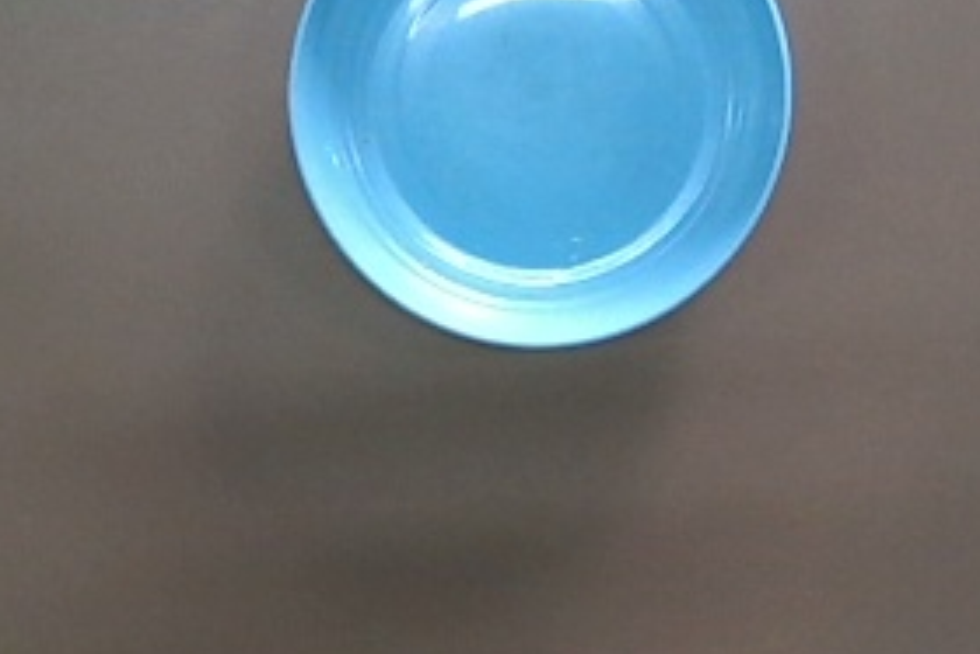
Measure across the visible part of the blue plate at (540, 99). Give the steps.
Real size ≈ 19.6 cm
Edges: (292, 94), (789, 94)
Size in the image = 789 - 292 = 497 px
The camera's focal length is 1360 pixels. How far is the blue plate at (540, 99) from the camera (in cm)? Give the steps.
Depth = focal length · real size / size in the image = 1360 · 19.6 / 497 = 53.6 cm
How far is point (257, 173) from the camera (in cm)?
56.7
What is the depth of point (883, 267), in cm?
57.1
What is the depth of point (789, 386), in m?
0.58
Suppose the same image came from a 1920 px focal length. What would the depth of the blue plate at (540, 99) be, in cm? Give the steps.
Depth = focal length · real size / size in the image = 1920 · 19.6 / 497 = 75.7 cm
